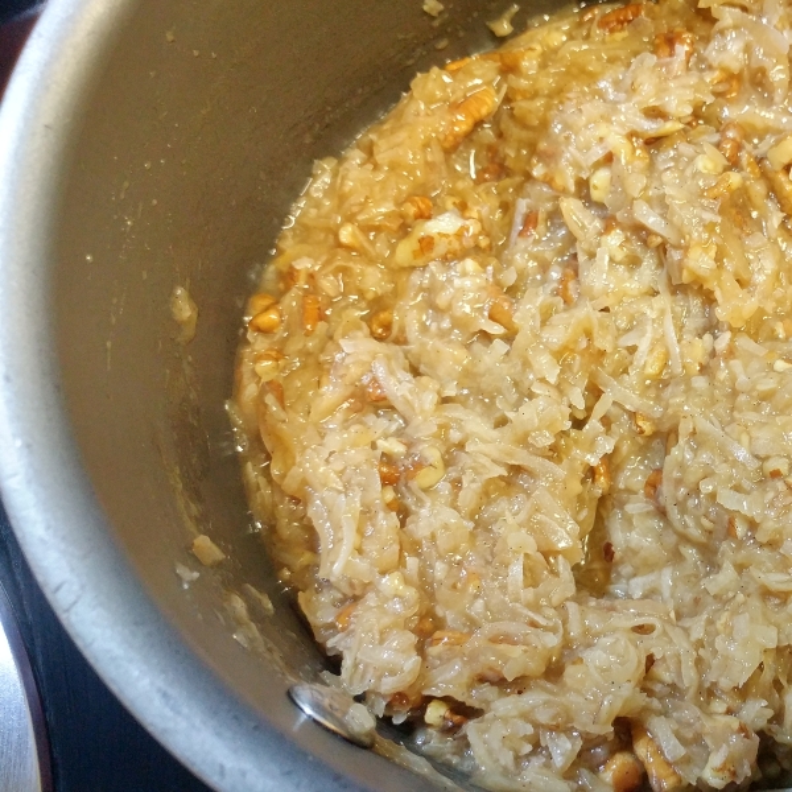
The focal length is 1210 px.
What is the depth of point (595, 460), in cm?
23.8
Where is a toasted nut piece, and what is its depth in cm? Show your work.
Location: (469, 116)
Opposite edges: (442, 147), (491, 89)
Apparent span = √((491 - 442)² + (147 - 89)²) = 76 px
Real span ≈ 1.6 cm
Depth = focal length · real span / apparent span = 1210 · 1.6 / 76 = 25.5 cm
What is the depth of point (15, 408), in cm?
18.6
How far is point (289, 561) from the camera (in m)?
0.238
